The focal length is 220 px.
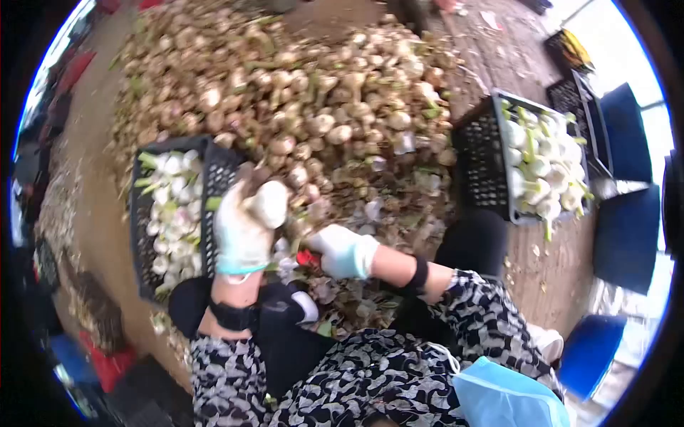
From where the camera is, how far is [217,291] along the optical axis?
0.217 metres

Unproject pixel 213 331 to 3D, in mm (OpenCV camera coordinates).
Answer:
(-166, 159, 205)

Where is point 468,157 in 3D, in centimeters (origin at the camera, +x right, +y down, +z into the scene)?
(34.0, -13.2, 52.8)

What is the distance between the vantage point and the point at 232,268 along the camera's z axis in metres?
0.220

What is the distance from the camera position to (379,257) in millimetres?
276

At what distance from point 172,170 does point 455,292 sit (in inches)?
25.92

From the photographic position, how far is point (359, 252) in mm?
272

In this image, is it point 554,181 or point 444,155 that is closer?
point 554,181

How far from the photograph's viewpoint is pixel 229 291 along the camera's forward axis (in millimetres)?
220

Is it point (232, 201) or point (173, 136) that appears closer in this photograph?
point (232, 201)

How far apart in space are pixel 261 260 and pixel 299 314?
0.317 m

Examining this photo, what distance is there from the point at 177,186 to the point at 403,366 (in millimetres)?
604

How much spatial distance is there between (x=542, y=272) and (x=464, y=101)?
699 millimetres

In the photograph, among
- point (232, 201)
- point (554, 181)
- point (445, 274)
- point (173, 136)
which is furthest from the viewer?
point (173, 136)

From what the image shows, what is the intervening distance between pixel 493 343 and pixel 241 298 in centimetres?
31.2

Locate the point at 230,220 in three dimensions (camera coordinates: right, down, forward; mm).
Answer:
(-134, 18, 230)

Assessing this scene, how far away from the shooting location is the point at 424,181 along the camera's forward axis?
0.594m

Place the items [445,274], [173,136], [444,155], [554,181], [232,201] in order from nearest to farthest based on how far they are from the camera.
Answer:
[232,201]
[445,274]
[554,181]
[173,136]
[444,155]

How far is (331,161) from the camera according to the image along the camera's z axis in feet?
2.019

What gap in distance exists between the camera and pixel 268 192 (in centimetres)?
27.7

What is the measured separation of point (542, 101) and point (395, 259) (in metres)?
0.989

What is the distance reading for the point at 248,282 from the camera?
9.43 inches

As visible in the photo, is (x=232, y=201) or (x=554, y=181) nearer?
(x=232, y=201)
